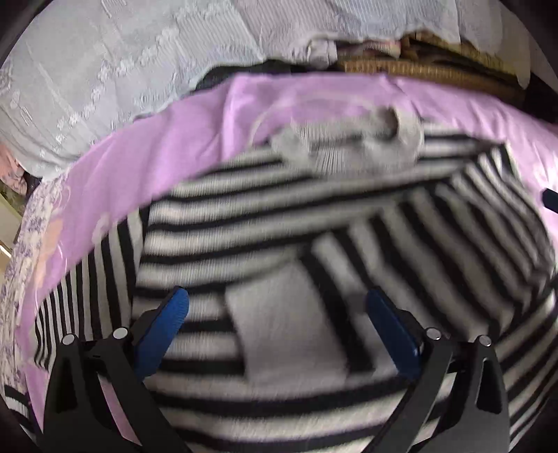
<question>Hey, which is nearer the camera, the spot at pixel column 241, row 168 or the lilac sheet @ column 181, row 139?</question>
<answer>the spot at pixel column 241, row 168</answer>
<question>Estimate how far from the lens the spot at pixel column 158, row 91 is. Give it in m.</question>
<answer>0.353 m</answer>
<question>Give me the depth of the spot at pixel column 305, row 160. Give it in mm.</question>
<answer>196 mm</answer>
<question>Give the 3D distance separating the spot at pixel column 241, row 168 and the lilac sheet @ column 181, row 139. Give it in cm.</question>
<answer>12.7 cm</answer>
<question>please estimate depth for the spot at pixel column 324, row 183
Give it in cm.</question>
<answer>18.1 cm</answer>
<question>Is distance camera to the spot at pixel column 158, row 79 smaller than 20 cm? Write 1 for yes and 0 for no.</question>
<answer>0</answer>
